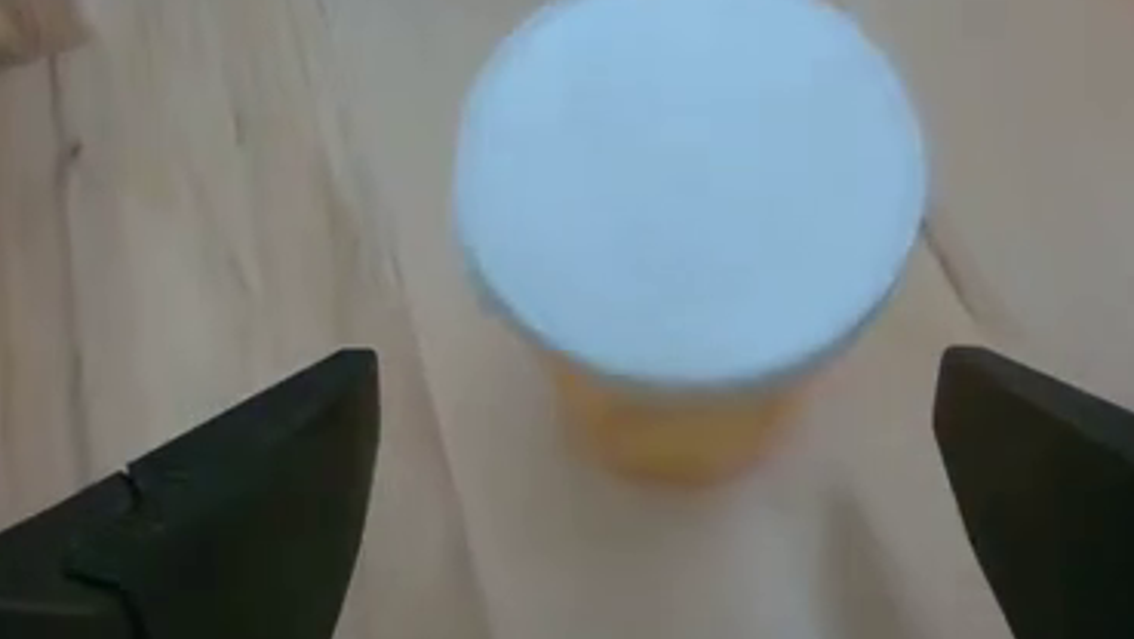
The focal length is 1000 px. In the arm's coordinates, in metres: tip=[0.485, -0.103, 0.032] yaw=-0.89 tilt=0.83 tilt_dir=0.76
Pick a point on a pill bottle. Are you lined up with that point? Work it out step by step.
Pill bottle: pixel (686, 210)
Going straight down, the gripper lands at: (663, 386)
Offset right in the image ≈ 0.003 m
Offset up in the image ≈ 0.010 m
Image right, in the arm's axes = (cos(yaw), sin(yaw)) = (cos(-0.89), sin(-0.89)) = (0.629, -0.777)
Image up, in the arm's axes = (-sin(yaw), cos(yaw)) = (0.777, 0.629)
Move = offset right × image right + offset up × image up = 0.003 × (0.629, -0.777) + 0.010 × (0.777, 0.629) = (0.010, 0.004) m
Goal = tip + move = (0.485, -0.103) + (0.010, 0.004) = (0.495, -0.099) m
Distance to move = √(0.010² + 0.004²) = 0.011 m
Lined up (within 0.02 m)? 0.011 < 0.02, so yes
